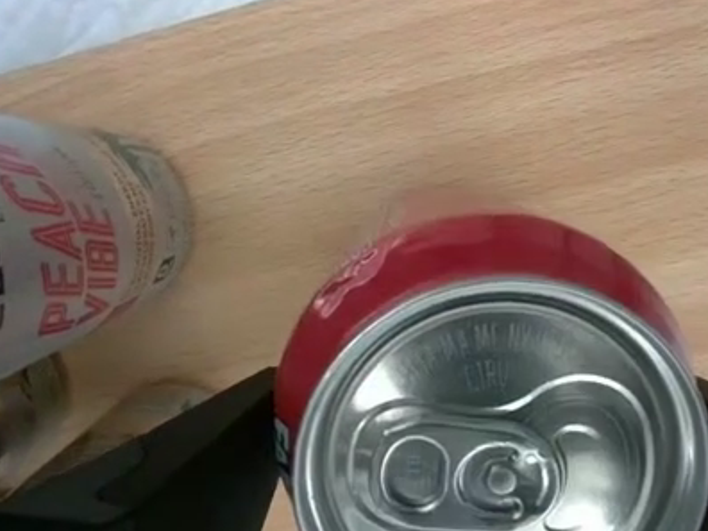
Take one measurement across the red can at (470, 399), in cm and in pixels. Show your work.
Actual size ≈ 5.9 cm
Endpoints: (276, 399), (699, 399)
Size in pixels = 699 - 276 = 423 px
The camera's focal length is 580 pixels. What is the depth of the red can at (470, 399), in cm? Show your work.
Distance from the camera = focal length * actual size / size in pixels = 580 * 5.9 / 423 = 8.1 cm
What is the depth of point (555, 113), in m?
0.17
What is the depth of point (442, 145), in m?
0.18
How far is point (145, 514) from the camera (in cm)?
6.1
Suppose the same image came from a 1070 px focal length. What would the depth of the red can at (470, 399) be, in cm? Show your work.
Distance from the camera = focal length * actual size / size in pixels = 1070 * 5.9 / 423 = 14.9 cm
